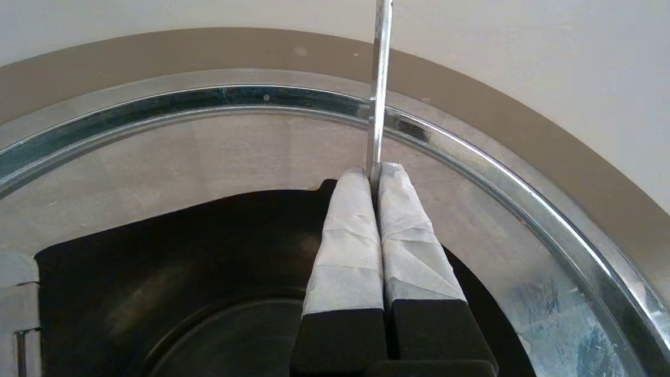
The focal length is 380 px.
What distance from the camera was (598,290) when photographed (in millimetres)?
130

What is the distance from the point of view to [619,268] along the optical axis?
0.423ft

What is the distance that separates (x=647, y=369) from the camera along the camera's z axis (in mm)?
116

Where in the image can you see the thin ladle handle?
(379,73)

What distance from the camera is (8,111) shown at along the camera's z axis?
5.29 inches

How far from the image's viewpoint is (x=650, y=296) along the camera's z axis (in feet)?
0.405

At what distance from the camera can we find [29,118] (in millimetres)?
134
